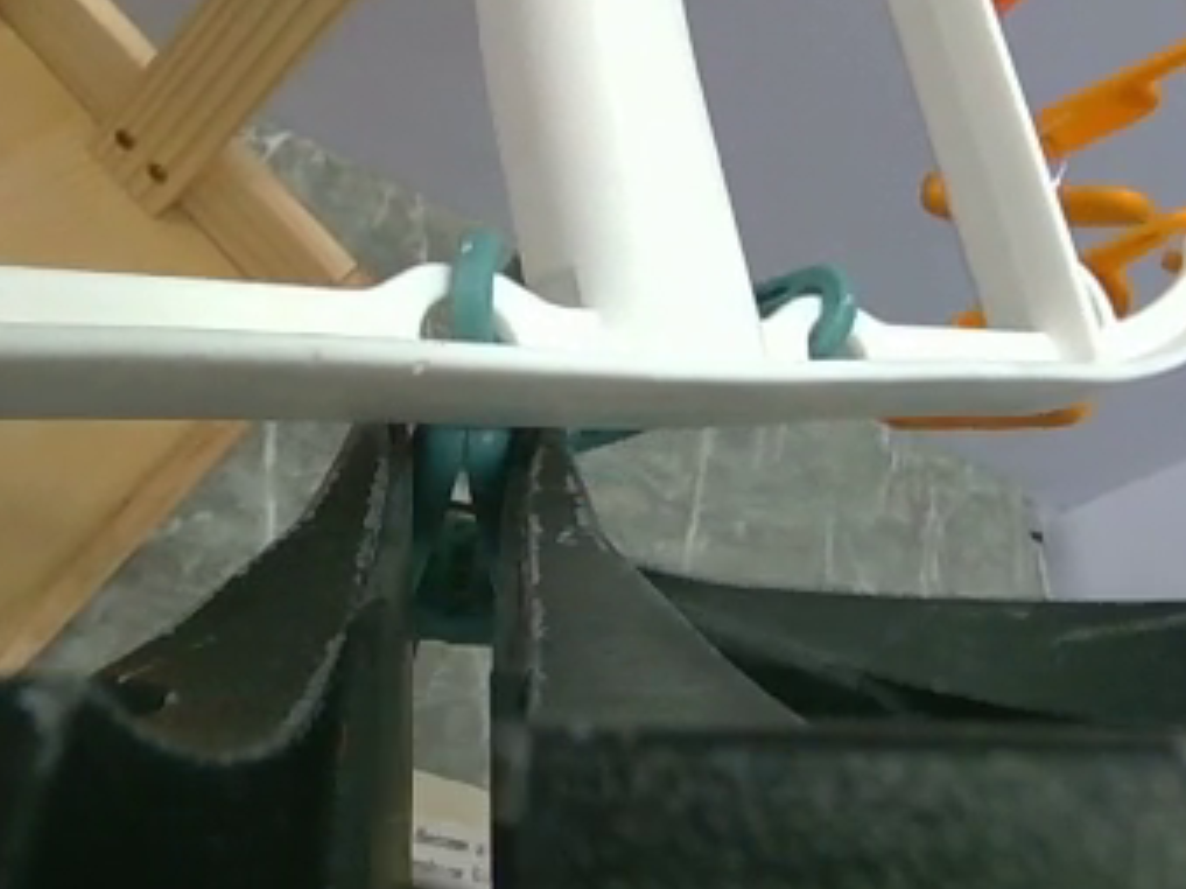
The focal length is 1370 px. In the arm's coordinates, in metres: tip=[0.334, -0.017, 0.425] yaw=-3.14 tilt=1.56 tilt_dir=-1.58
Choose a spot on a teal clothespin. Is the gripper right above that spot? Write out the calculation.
Teal clothespin: at (463, 299)
Going straight down, the gripper lands at: (479, 448)
Offset right in the picture ≈ -0.019 m
Offset up in the picture ≈ -0.003 m
Picture right, in the arm's axes = (cos(yaw), sin(yaw)) = (cos(-3.14), sin(-3.14)) = (-1.000, -0.002)
Picture up, in the arm's axes = (-sin(yaw), cos(yaw)) = (0.002, -1.000)
Move = offset right · picture right + offset up · picture up = -0.019 · (-1.000, -0.002) + (-0.003) · (0.002, -1.000) = (0.019, 0.003) m
New position = tip + move = (0.334, -0.017) + (0.019, 0.003) = (0.353, -0.014) m
Distance to move = √(0.019² + 0.003²) = 0.019 m
Lined up (within 0.02 m)? 0.019 < 0.02, so yes
